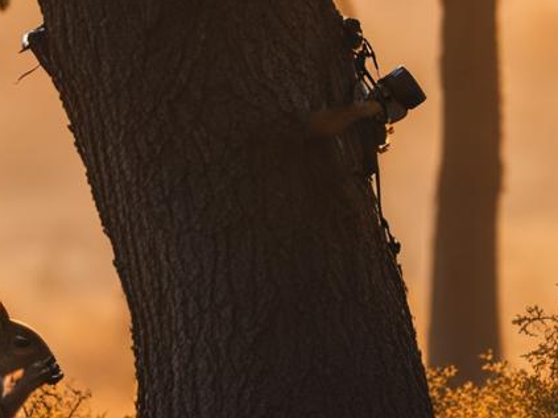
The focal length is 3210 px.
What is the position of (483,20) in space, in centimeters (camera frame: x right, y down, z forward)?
(203, -187, 3181)

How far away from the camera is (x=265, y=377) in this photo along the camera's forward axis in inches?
630

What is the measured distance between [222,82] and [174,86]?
25 centimetres

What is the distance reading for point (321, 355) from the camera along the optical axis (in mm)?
16042

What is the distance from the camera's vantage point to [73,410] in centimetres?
1968

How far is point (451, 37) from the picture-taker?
32.0 meters

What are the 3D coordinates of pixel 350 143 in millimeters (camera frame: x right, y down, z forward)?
(374, -347, 16870)

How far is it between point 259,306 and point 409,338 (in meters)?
1.17

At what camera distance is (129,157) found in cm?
1650

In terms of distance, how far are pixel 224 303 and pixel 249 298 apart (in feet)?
0.50

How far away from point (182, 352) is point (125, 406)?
10135mm

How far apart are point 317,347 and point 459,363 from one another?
16810 mm

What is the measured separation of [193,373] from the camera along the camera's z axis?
645 inches

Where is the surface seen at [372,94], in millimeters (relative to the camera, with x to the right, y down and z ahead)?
(484, -593, 16584)

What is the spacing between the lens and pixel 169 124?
16203mm

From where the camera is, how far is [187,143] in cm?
1614

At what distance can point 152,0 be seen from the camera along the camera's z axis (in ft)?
53.1

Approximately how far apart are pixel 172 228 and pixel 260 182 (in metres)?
0.62
